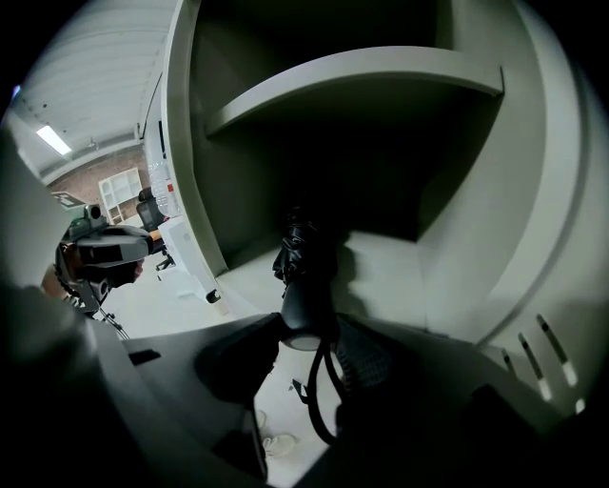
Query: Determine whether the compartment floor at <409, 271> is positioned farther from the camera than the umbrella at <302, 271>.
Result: yes
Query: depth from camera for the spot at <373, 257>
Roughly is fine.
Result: 215 millimeters
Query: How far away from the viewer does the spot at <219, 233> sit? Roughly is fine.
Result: 210 millimeters
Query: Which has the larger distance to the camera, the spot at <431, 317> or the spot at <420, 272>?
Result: the spot at <420, 272>
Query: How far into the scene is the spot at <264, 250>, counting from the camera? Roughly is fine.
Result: 248 millimeters
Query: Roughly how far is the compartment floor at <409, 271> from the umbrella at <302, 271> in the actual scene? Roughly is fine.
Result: 163 millimeters
